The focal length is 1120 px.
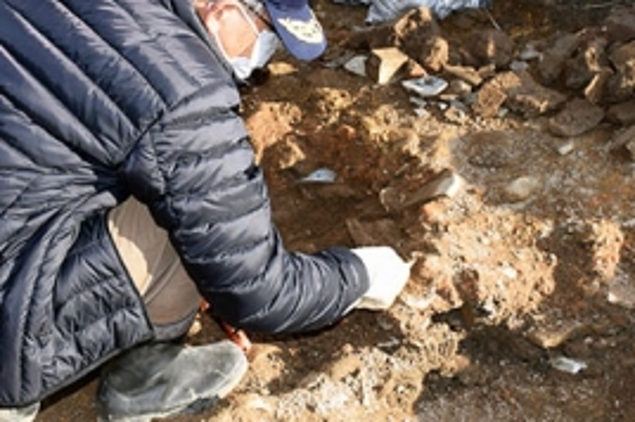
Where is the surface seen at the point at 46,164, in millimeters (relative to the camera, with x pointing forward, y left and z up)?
(2203, 538, 91)

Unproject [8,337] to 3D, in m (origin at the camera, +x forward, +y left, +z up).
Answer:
(2.39, 0.66, -0.27)

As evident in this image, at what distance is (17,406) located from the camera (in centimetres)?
259

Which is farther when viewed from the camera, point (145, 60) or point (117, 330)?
point (117, 330)

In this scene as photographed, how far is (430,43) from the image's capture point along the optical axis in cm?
395

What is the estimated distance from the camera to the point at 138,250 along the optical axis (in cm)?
261

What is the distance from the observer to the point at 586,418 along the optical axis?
311cm

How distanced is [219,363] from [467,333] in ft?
2.42

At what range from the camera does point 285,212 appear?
3.75 metres

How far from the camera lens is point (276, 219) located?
12.3ft

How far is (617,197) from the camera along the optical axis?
132 inches

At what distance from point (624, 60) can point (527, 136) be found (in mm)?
394

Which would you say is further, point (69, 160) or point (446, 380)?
point (446, 380)

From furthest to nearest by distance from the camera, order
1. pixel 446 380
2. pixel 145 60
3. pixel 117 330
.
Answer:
1. pixel 446 380
2. pixel 117 330
3. pixel 145 60

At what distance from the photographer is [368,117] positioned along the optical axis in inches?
148

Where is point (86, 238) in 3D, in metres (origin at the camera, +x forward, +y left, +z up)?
(2.46, 0.51, -0.06)

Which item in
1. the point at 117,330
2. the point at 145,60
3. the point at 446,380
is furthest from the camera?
the point at 446,380

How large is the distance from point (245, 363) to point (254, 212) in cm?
74

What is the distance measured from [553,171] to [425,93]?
22.3 inches

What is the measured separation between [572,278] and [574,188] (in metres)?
0.32

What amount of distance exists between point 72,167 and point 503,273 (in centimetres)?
145

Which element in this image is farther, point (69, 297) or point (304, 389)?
point (304, 389)

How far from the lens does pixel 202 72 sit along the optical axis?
7.25ft
